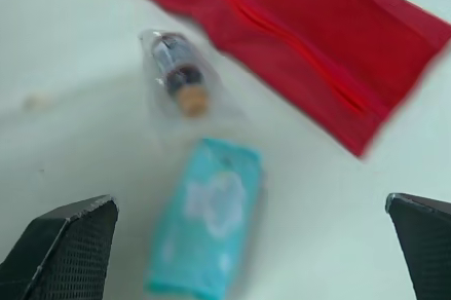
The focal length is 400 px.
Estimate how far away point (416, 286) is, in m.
0.090
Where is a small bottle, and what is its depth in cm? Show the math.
Position in the image: (173, 53)
Endpoints: (163, 82), (198, 68)
Apparent size = √((198 − 163)² + (82 − 68)²) = 38 px
True size ≈ 2.7 cm
Distance from the camera = focal length × true size / apparent size = 400 × 2.7 / 38 = 28.4 cm
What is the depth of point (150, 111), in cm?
27.9
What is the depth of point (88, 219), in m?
0.084
